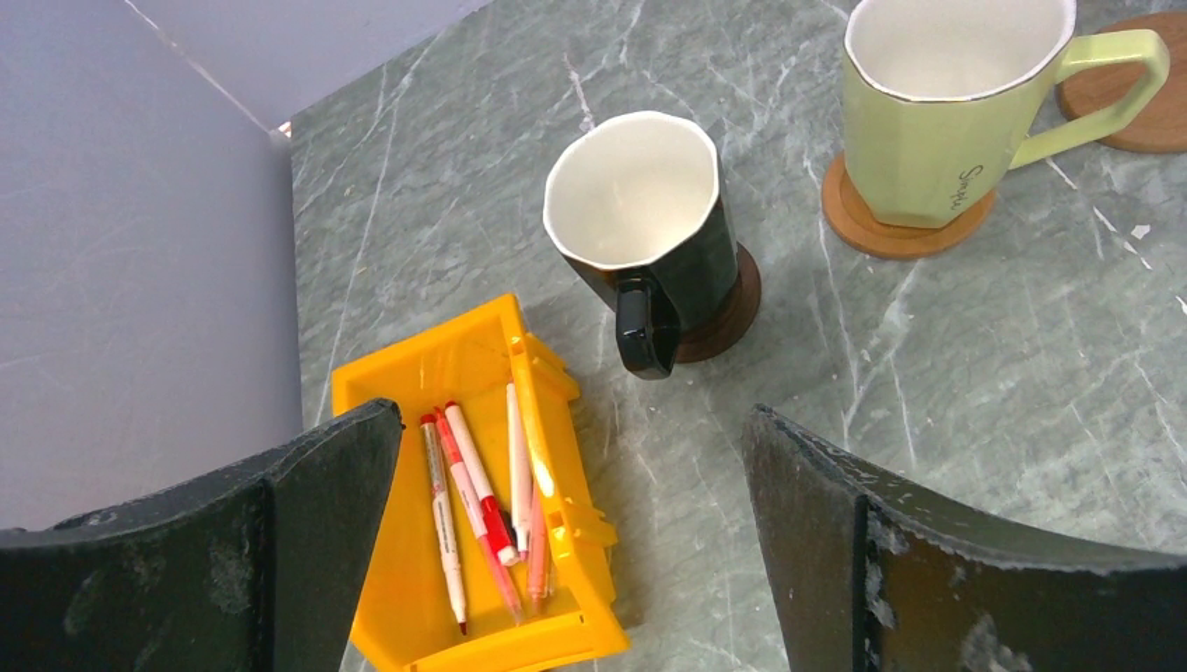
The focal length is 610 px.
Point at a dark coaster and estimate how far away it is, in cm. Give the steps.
Position in the image: (706, 342)
Edge pixels: (697, 360), (756, 265)
Span in pixels = sqrt((756 - 697)^2 + (360 - 265)^2) = 112 px
Real span ≈ 6.8 cm
Distance from the camera = focal length * real span / span in pixels = 610 * 6.8 / 112 = 37.0 cm
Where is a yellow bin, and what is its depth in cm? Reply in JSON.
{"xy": [459, 363], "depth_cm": 35.5}
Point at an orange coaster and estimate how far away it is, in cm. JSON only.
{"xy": [888, 241], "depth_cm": 33.5}
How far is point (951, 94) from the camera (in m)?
0.270
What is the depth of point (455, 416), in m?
0.382
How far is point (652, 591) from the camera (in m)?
0.315
